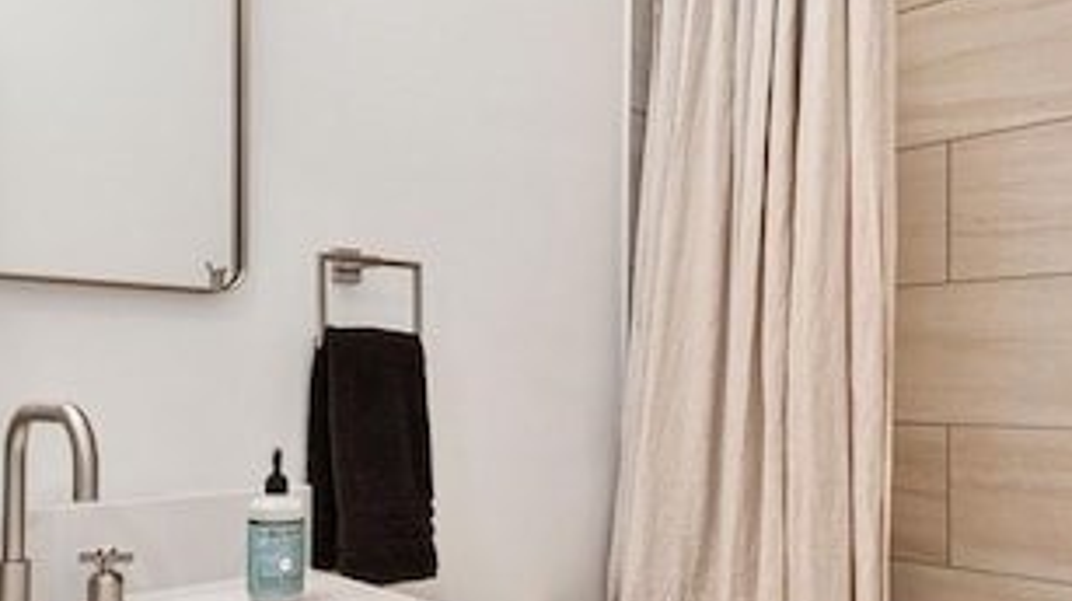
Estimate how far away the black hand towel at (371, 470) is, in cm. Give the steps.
Edge pixels: (363, 326), (374, 584)
True size ≈ 34.5 cm
Size in the image = √((374 - 363)² + (584 - 326)²) = 258 px
Focal length ≈ 950 px
Distance = focal length · true size / size in the image = 950 · 34.5 / 258 = 127.0 cm
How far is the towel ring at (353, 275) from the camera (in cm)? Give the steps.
Edge pixels: (315, 292), (424, 292)
True size ≈ 14.9 cm
Size in the image = 424 - 315 = 109 px
Distance = focal length · true size / size in the image = 950 · 14.9 / 109 = 129.9 cm
